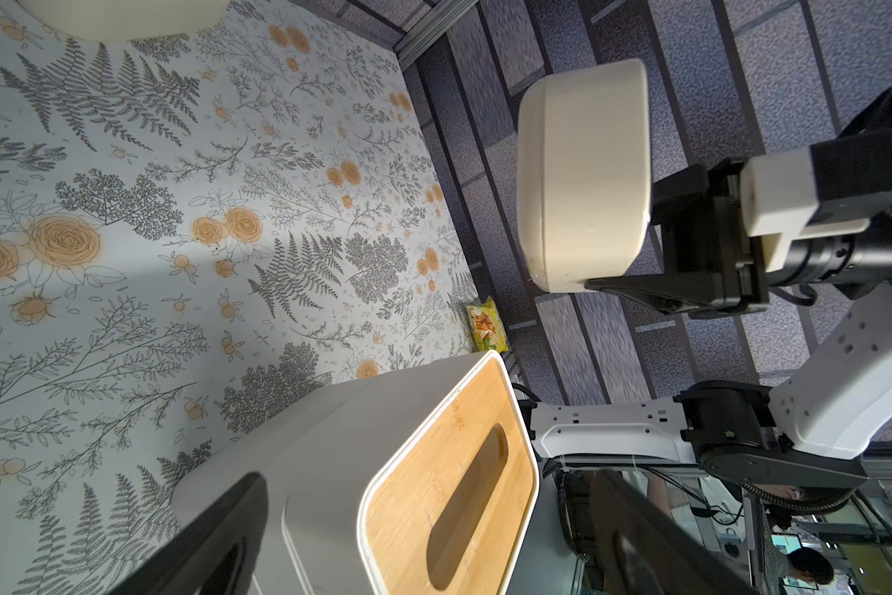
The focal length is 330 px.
Looking at the cream container at (583, 175), you'd find the gripper off to the left in this shot.
The move from the cream container at (583, 175) to the light wood slotted lid at (451, 489) in camera left/right, up/down and forward/back is 0.075m to the left, 0.170m down and 0.005m forward.
